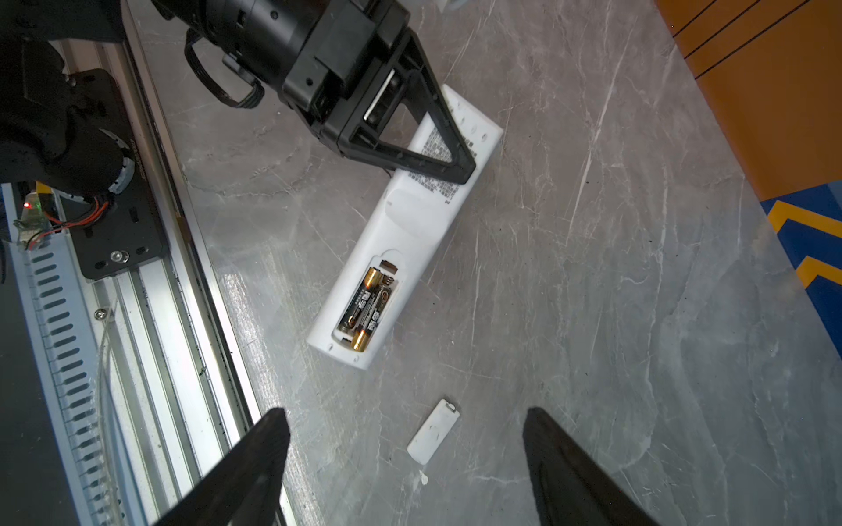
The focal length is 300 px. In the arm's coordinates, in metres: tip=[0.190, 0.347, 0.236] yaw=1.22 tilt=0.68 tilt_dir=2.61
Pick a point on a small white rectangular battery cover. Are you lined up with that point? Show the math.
Small white rectangular battery cover: at (433, 433)
Spot straight below the gripper: (376, 349)
Error right in the picture ≈ 0.059 m
Error up in the picture ≈ -0.076 m
Picture right, in the arm's axes = (cos(yaw), sin(yaw)) = (cos(1.22), sin(1.22)) = (0.344, 0.939)
Picture up, in the arm's axes = (-sin(yaw), cos(yaw)) = (-0.939, 0.344)
Move = error right × picture right + error up × picture up = 0.059 × (0.344, 0.939) + (-0.076) × (-0.939, 0.344) = (0.092, 0.029) m
Target = tip + move = (0.190, 0.347) + (0.092, 0.029) = (0.282, 0.376) m
Distance to move = √(0.092² + 0.029²) = 0.096 m
Lined up (within 0.02 m)? 0.096 ≥ 0.02, so no
